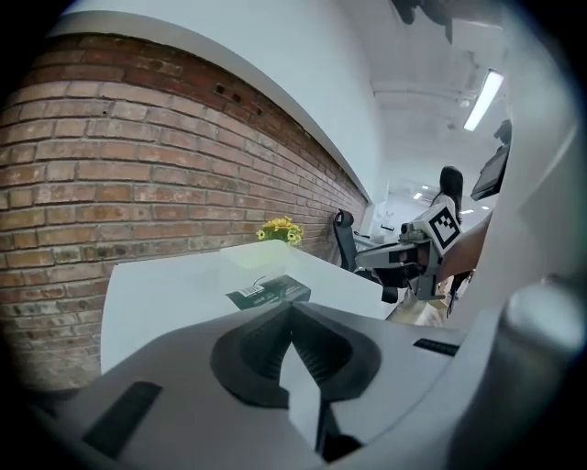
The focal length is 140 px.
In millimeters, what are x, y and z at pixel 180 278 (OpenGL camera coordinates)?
(-308, -117, -310)

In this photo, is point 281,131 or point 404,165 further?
point 404,165

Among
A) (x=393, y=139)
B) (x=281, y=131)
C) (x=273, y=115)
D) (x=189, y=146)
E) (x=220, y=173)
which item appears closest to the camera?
(x=189, y=146)

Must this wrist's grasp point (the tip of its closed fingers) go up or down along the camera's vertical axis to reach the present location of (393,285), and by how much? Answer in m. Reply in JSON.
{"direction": "down", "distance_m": 0.041}

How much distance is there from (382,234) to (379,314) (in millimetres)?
1565

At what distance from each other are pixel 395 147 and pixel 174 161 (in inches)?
145.85

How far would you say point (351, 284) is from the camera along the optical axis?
50.7cm

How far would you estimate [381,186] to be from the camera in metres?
2.77

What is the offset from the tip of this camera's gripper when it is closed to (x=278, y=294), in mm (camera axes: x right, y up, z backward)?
(-35, -56, -138)

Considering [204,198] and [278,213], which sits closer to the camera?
[204,198]

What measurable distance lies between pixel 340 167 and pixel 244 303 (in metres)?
1.39

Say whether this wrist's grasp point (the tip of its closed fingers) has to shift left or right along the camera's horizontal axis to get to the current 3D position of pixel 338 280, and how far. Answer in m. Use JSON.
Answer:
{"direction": "right", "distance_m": 0.176}

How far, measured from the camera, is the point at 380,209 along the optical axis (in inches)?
115.41

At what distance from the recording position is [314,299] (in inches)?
14.91

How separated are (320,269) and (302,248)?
0.51 m

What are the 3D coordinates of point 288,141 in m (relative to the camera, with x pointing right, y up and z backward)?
(-0.022, 0.501, -0.652)

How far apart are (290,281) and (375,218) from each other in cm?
321.6

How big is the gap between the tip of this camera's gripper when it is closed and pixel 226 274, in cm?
26.3

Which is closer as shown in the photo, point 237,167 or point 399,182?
point 237,167

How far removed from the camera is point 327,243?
152.4 centimetres

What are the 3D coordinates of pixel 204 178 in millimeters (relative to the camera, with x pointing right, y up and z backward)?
(-308, 201, -414)

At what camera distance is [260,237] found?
1.769 feet

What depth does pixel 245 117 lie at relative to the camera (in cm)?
43.8

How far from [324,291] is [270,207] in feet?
1.58

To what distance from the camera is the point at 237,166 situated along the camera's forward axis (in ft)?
1.62

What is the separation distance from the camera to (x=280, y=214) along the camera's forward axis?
77.3 cm

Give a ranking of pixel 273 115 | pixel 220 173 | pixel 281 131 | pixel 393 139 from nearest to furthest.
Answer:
1. pixel 220 173
2. pixel 273 115
3. pixel 281 131
4. pixel 393 139
